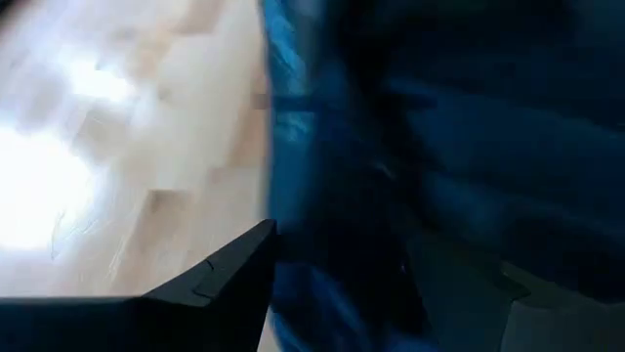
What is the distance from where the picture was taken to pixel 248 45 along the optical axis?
31.0 cm

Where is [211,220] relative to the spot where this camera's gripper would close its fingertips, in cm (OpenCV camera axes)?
(-8.0, 0.9, 10.3)

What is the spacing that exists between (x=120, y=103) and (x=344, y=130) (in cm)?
25.3

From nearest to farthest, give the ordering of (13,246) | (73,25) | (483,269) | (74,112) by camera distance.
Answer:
(483,269) < (13,246) < (74,112) < (73,25)

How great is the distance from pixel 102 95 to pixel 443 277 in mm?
341

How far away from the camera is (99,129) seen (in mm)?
276

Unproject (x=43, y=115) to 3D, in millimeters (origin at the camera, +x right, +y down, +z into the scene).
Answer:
(-258, -60, 297)

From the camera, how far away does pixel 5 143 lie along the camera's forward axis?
283mm

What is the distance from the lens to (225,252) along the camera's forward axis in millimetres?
75

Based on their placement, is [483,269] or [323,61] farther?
[323,61]

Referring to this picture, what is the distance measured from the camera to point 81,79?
32.0cm

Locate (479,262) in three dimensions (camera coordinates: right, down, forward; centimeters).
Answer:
(3.8, 1.9, 7.3)

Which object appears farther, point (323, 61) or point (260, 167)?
point (260, 167)

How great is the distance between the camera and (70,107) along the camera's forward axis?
0.977 feet

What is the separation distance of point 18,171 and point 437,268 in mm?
335

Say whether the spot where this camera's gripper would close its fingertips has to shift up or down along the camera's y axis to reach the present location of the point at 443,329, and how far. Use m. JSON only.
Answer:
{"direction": "down", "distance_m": 0.021}

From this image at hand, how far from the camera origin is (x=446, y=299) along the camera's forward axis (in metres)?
0.08

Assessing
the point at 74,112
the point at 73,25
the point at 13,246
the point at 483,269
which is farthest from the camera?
the point at 73,25

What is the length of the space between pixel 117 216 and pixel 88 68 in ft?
0.66

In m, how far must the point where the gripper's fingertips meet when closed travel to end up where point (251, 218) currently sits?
0.11

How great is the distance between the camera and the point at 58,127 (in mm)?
285

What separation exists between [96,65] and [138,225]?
217 millimetres

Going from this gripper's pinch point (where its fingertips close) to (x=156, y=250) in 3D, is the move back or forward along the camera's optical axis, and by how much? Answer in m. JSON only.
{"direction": "forward", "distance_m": 0.097}

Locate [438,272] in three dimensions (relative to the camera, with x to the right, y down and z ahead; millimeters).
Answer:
(33, 25, 84)

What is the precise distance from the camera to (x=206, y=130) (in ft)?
0.84

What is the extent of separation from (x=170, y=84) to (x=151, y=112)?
36 millimetres
